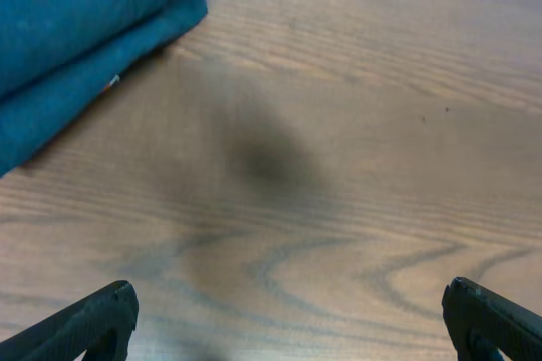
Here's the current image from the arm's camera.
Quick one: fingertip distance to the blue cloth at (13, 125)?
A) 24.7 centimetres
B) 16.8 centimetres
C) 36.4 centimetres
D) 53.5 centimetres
A
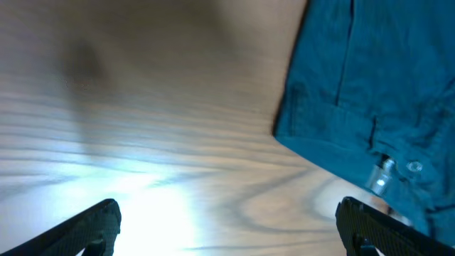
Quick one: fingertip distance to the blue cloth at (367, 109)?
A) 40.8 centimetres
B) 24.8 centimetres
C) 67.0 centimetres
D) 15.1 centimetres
B
